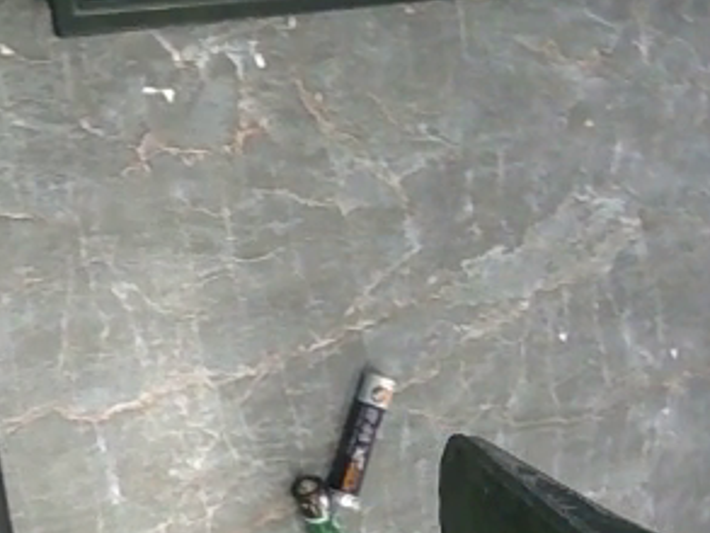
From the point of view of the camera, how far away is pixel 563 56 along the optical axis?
38.1cm

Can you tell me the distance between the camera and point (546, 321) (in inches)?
15.40

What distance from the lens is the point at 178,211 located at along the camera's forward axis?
0.280 m

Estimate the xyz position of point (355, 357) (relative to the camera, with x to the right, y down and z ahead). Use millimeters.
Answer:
(-1, 28, 330)

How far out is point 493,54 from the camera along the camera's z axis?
0.357 meters

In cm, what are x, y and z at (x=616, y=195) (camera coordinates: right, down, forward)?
(9.2, -2.5, 41.0)

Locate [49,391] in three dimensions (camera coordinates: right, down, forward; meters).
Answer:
(-0.078, 0.032, 0.258)

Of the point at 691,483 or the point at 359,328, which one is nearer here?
the point at 359,328

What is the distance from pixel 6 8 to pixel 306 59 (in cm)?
9.3

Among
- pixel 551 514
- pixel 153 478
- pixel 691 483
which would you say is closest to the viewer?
pixel 551 514

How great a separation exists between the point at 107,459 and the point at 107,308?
0.041m

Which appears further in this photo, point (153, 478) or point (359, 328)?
point (359, 328)

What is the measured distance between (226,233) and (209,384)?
0.042 m

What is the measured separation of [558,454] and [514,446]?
0.082 feet

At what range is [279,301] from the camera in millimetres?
307

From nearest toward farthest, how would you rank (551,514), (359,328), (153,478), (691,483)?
(551,514), (153,478), (359,328), (691,483)

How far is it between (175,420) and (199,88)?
0.091 m

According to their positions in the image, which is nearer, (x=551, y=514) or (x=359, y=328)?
(x=551, y=514)

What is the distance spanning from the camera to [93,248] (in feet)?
0.863

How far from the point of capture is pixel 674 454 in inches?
18.02

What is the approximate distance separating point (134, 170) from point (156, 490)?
89 mm

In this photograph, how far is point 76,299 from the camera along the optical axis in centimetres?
26.1

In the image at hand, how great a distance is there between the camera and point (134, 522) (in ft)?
0.918
